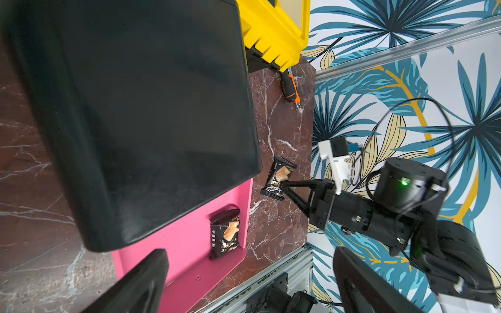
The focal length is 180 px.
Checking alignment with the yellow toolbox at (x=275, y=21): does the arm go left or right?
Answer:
right
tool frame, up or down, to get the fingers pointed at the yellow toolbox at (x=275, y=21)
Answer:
up
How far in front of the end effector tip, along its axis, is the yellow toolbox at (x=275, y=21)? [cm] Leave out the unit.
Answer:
25.8
